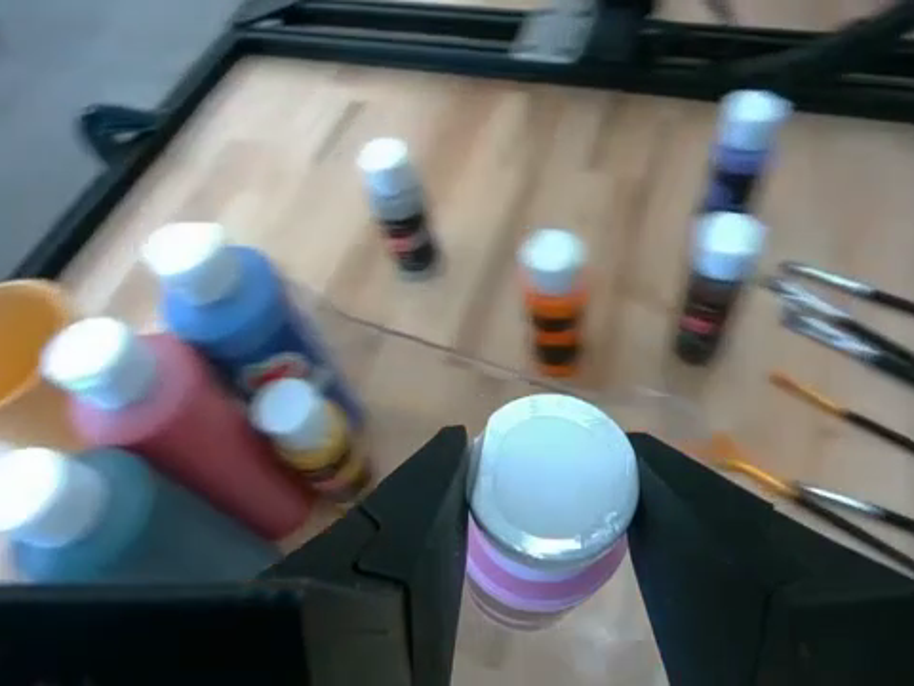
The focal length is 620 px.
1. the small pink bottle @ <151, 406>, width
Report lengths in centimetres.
The small pink bottle @ <151, 406> measures 4.1 centimetres across.
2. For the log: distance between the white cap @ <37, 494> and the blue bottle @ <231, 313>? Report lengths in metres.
The distance separating the white cap @ <37, 494> and the blue bottle @ <231, 313> is roughly 0.092 metres.
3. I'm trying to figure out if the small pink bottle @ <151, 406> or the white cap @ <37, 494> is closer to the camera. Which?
Looking at the small pink bottle @ <151, 406> and the white cap @ <37, 494>, what sits nearer the lens is the white cap.
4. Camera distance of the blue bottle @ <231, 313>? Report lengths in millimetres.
The distance from the camera to the blue bottle @ <231, 313> is 248 millimetres.
